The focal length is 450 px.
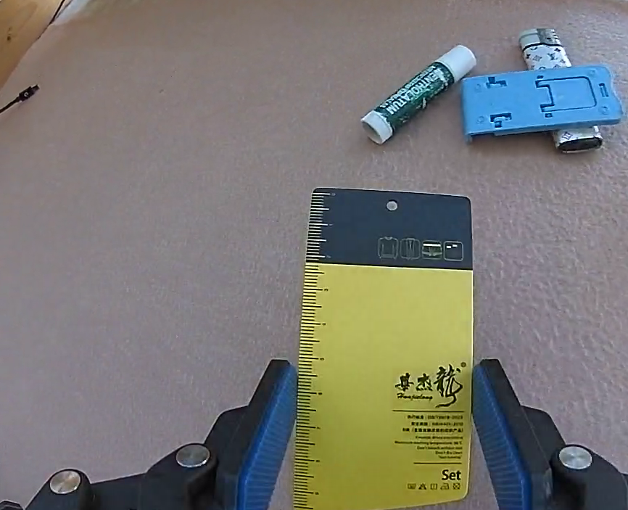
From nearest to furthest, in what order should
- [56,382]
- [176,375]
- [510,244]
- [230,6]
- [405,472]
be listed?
[405,472]
[510,244]
[176,375]
[56,382]
[230,6]

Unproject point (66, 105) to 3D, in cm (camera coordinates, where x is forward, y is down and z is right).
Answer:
(35.8, -13.6, -23.7)

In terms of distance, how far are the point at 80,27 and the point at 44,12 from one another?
0.137m

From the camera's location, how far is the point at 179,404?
199 mm

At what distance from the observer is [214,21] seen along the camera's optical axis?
32.4 cm

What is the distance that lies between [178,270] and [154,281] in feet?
0.055

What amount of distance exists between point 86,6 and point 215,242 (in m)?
0.473

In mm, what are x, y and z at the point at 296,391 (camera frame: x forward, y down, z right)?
(120, 38, -6)

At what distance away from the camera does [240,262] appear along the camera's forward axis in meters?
0.217

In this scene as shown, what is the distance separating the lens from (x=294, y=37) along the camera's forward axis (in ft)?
0.909

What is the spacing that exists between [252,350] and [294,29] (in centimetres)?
21.5

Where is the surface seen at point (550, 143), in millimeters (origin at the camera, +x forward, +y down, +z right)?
(186, -54, 110)

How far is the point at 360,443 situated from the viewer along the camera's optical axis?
117 mm

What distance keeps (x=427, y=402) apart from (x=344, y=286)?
4.2 cm

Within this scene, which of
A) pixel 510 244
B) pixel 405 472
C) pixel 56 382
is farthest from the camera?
pixel 56 382

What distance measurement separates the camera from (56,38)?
1.501 ft

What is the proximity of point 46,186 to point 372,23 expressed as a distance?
0.904 ft

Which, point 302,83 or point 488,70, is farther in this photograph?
point 302,83

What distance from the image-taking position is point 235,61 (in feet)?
0.942

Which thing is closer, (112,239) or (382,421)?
(382,421)

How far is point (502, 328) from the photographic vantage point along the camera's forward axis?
0.534ft

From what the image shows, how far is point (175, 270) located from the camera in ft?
0.754
